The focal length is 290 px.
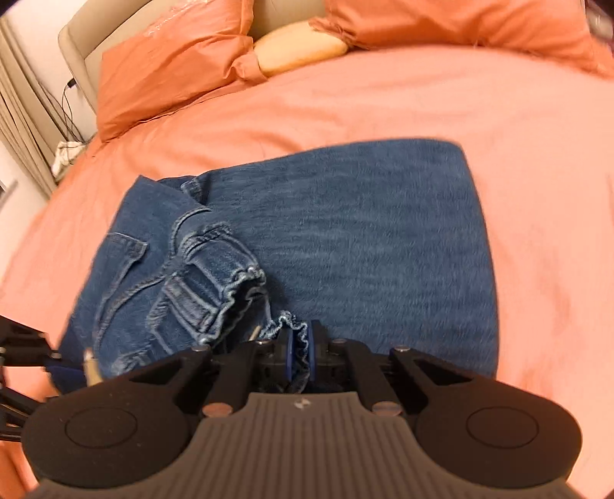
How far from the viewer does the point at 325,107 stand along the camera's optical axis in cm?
33.1

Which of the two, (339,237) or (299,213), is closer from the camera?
(339,237)

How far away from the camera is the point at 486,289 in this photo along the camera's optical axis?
0.14 m

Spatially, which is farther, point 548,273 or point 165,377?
point 548,273

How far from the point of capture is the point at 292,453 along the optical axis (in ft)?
0.14

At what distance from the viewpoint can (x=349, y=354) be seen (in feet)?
0.29

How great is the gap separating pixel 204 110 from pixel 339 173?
0.43m

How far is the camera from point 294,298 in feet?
0.56

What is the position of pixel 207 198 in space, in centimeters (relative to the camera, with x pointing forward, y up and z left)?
(26.6, 6.0, 9.6)

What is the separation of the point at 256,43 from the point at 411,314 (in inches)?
27.62

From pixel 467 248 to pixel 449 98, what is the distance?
9.29 inches

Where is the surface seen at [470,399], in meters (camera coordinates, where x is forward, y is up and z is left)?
(0.055, -0.034, -0.040)

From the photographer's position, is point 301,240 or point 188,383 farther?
point 301,240

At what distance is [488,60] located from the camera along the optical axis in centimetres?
32.0

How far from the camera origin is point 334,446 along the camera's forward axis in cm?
4.5

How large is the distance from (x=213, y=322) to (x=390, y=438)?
0.11 metres

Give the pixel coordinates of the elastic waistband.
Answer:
(286,326)

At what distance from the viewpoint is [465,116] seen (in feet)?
0.81
